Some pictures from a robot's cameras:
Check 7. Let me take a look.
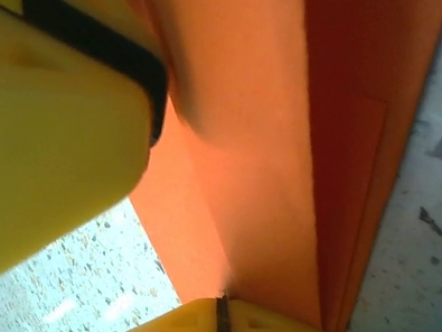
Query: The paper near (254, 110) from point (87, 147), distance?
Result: around 2.8 cm
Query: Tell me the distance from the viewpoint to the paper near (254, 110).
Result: around 6.7 cm
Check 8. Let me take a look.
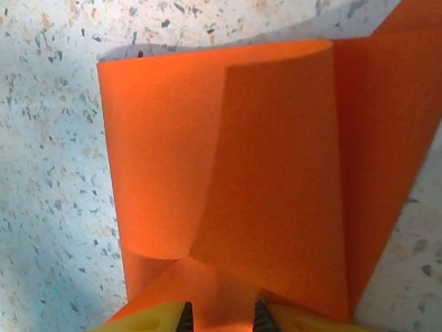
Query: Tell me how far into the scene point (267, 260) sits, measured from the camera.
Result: around 8.4 cm
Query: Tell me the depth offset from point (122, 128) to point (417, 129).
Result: around -3.4 cm
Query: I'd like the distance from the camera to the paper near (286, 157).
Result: around 7.6 cm
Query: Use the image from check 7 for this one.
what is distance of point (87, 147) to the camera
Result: around 4.7 cm
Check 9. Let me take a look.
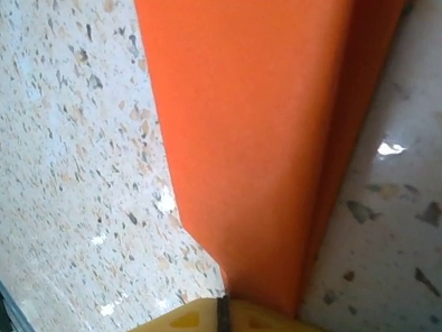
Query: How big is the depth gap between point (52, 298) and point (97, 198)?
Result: around 9.5 cm
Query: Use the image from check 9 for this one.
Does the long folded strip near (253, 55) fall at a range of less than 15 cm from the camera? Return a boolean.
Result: true
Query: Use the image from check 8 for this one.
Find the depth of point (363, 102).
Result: around 6.8 cm
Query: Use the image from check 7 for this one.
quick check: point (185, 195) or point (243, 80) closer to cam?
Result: point (243, 80)
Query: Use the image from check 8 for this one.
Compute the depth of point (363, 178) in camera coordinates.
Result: around 7.1 cm
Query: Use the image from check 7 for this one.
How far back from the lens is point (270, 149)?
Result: around 6.8 cm
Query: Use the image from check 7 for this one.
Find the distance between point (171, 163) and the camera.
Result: around 8.5 cm
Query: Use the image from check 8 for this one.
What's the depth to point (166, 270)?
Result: around 10.4 cm
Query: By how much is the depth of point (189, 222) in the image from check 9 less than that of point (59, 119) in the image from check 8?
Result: 3.1 cm
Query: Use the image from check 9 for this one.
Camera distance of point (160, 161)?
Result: around 9.6 cm
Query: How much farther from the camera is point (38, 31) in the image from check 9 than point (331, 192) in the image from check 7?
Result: 5.5 cm
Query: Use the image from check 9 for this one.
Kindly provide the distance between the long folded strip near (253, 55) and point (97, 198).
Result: around 8.6 cm
